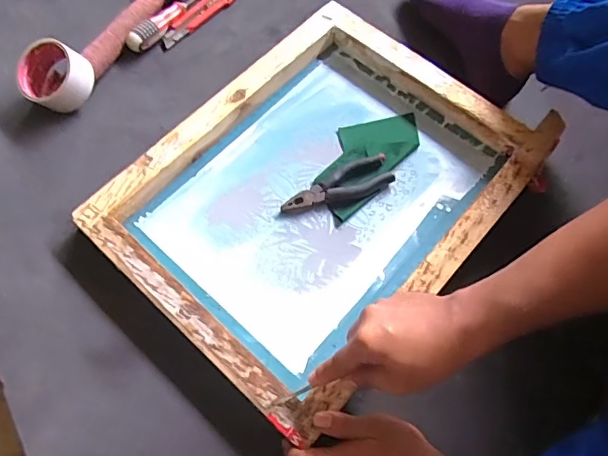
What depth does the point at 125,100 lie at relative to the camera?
0.677 metres

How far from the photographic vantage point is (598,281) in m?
0.377

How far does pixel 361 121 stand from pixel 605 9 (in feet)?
0.976

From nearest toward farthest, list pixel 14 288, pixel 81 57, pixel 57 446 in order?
pixel 57 446, pixel 14 288, pixel 81 57

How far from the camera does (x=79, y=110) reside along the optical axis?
26.03 inches

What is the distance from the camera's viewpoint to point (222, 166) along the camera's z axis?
642mm

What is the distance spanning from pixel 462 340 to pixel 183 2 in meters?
0.608

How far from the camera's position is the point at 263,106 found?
0.668m

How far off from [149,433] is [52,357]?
5.30 inches

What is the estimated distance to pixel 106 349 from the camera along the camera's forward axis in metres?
0.553

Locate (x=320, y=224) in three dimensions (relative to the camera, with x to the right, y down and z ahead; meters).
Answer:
(0.021, -0.005, 0.617)

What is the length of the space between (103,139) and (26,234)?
0.152 m

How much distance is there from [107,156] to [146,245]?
0.465 ft

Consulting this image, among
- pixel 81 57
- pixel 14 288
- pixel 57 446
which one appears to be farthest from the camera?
pixel 81 57

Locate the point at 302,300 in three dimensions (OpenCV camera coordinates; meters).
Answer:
(-0.002, 0.085, 0.584)

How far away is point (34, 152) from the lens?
0.641 m

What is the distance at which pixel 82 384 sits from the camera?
1.756ft

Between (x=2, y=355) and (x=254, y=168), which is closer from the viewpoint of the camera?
(x=2, y=355)

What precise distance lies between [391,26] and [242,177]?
0.338 m

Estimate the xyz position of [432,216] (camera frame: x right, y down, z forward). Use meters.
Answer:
(0.161, -0.015, 0.622)

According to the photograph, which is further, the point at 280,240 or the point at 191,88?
the point at 191,88

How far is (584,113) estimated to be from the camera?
2.127ft
